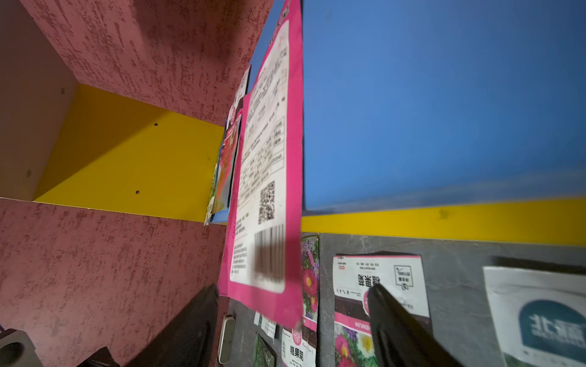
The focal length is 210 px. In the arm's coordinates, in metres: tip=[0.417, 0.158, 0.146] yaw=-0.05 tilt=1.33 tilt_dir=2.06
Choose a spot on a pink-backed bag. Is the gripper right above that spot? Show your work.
Pink-backed bag: at (261, 261)
Spot straight below the gripper: (290, 296)
Error right in the image ≈ 0.004 m
Error up in the image ≈ 0.012 m
Image right, in the arm's axes = (cos(yaw), sin(yaw)) = (cos(-0.05), sin(-0.05)) = (0.999, -0.050)
Image up, in the arm's axes = (-sin(yaw), cos(yaw)) = (0.050, 0.999)
Move = error right * image right + error up * image up = 0.004 * (0.999, -0.050) + 0.012 * (0.050, 0.999) = (0.005, 0.012) m
New position = tip + move = (0.417, 0.158) + (0.005, 0.012) = (0.422, 0.170) m
Length of the move = sqrt(0.005^2 + 0.012^2) = 0.013 m
Lined up (within 0.02 m)? 0.013 < 0.02, so yes
